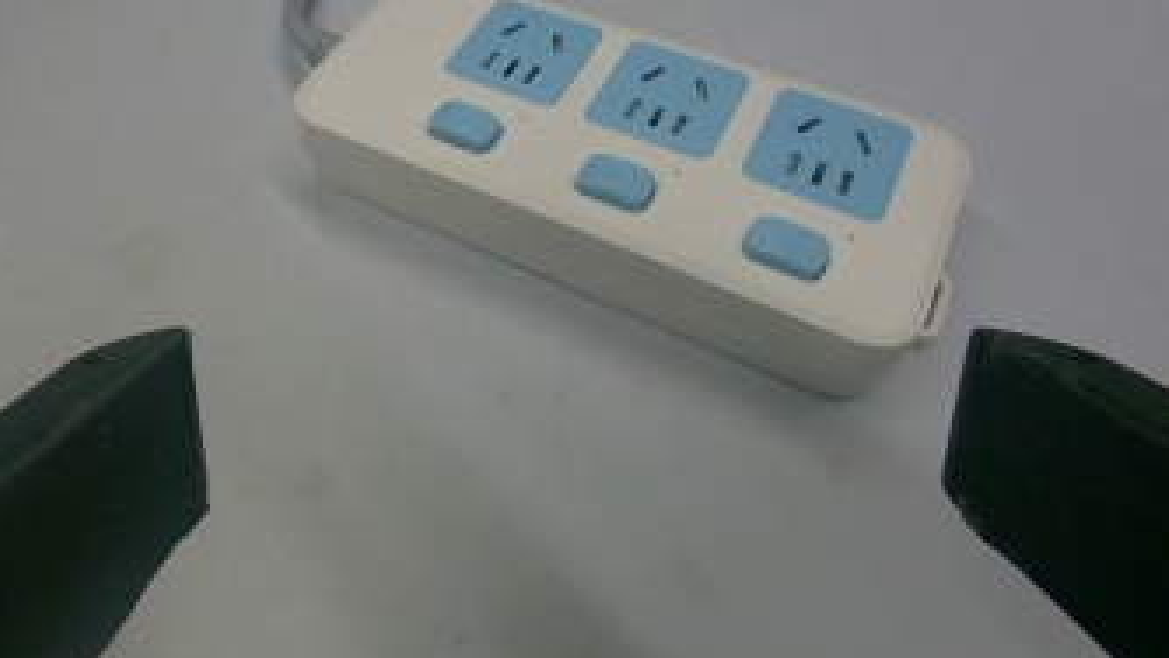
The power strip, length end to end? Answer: ~167mm
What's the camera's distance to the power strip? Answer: ~180mm
